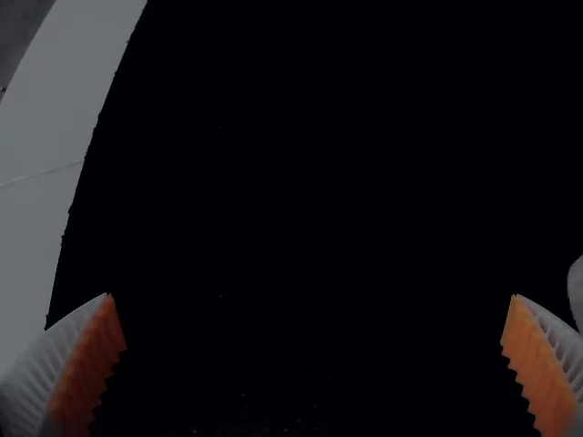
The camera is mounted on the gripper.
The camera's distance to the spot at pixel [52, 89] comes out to thirty-nine centimetres.
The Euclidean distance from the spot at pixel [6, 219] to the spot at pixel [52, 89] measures fourteen centimetres.
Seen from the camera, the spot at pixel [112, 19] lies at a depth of forty-one centimetres.
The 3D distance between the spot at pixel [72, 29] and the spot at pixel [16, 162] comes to seventeen centimetres.
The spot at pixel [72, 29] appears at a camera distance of forty-three centimetres.
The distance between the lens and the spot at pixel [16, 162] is thirty-five centimetres.
